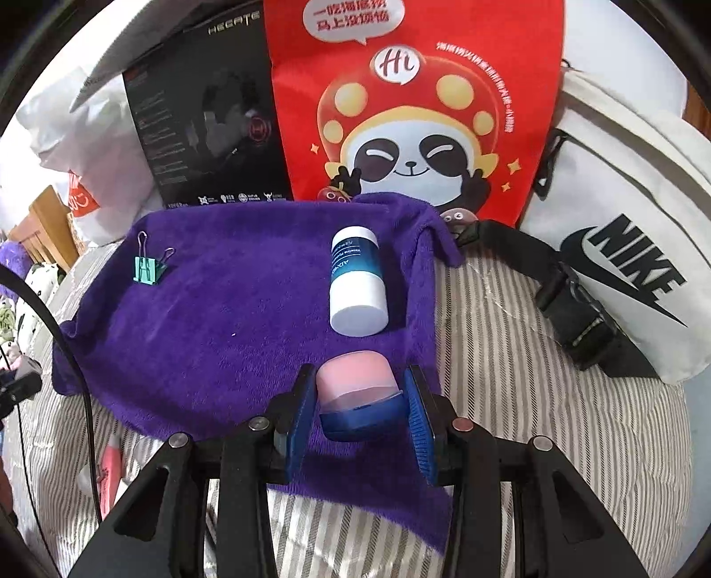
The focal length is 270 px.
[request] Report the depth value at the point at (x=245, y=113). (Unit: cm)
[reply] 19.7
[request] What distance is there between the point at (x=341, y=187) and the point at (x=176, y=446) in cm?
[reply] 22.6
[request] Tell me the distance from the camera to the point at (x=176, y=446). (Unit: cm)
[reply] 5.9
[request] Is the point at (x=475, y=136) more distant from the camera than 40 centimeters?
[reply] No
